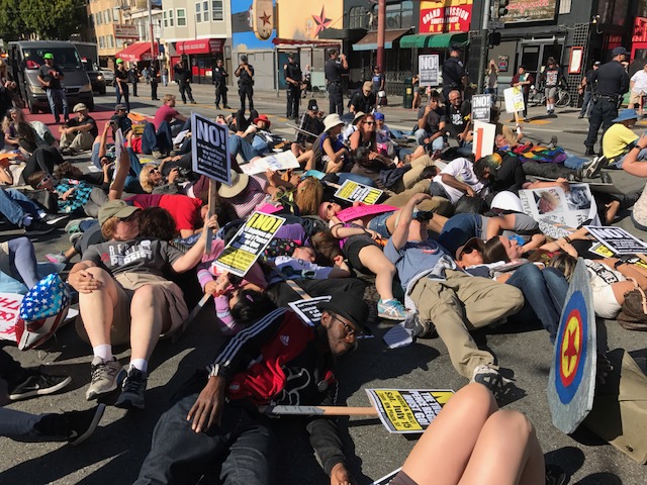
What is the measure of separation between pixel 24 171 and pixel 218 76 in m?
12.4

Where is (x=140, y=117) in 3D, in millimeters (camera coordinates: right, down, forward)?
(-4707, -3203, 13289)

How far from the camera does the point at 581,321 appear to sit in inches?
104

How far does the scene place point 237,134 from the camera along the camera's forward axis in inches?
383

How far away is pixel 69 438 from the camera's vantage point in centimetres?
283

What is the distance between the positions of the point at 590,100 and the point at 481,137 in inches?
483

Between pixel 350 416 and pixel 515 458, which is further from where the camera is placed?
pixel 350 416

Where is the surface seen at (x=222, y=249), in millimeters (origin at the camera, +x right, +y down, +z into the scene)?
(-816, 53, 4203)

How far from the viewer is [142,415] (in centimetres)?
318

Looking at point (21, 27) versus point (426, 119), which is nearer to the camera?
point (426, 119)

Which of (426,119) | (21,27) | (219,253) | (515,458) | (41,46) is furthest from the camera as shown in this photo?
(21,27)

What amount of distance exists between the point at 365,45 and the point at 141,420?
28.5m

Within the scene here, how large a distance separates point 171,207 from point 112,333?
2.02m

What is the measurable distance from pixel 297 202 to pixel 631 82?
16.1 metres

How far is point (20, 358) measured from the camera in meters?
3.88

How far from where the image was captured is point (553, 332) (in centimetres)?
387

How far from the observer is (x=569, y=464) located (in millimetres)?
2814

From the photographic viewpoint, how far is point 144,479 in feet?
7.47

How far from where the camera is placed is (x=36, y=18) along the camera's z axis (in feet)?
169

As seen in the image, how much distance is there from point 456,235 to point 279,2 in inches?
1324

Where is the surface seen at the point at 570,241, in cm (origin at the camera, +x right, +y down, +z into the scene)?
(249, -1, 521)

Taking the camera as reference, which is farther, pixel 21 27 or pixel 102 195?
pixel 21 27

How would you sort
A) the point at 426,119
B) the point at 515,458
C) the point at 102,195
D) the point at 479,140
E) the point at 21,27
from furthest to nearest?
the point at 21,27, the point at 426,119, the point at 479,140, the point at 102,195, the point at 515,458
